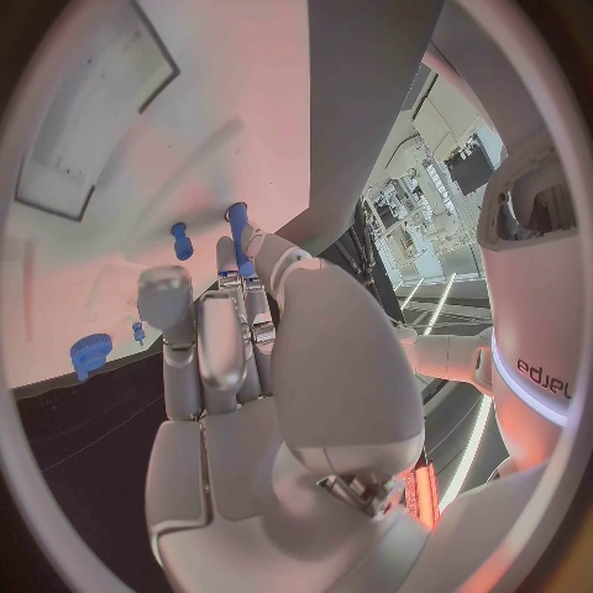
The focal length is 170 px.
What's the depth to the spot at pixel 363,141? (Unit: millimeters) Answer in a sentence.
The spot at pixel 363,141 sits about 159mm away.
How much distance lies between the spot at pixel 203,208 and the spot at pixel 329,204, point to point? (Unit: millimeters) Answer in a sentence.
They're about 225mm apart.
Give me the range from the camera to the spot at pixel 329,204. (Unit: millimeters) Tell me briefly.
Close to 274mm.
What's the depth to the spot at pixel 319,122? (Unit: millimeters) Answer in a sentence.
I'd say 108mm.
Which one is deeper in the image, the spot at pixel 229,195 or the spot at pixel 319,215? Answer in a sentence.
The farther one is the spot at pixel 319,215.
The spot at pixel 269,172 — depth? (Unit: millimeters) Answer in a sentence.
The depth is 127mm.
How much distance lies between the spot at pixel 319,215 and the spot at pixel 319,122, point to point? (Unit: millimeters) Answer in a sentence.
My estimate is 188mm.
